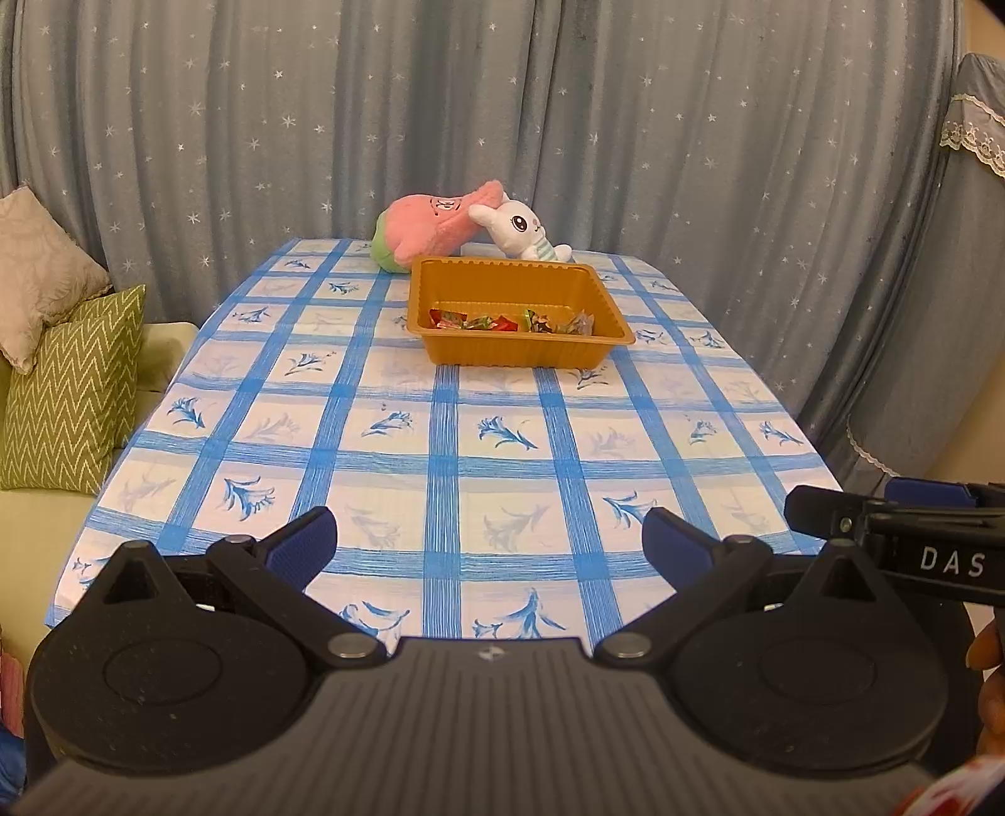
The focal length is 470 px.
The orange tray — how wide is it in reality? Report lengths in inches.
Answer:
11 in
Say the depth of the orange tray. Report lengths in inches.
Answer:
21 in
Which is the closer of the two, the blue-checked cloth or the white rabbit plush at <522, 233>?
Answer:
the blue-checked cloth
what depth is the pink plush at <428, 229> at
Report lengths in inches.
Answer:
28 in
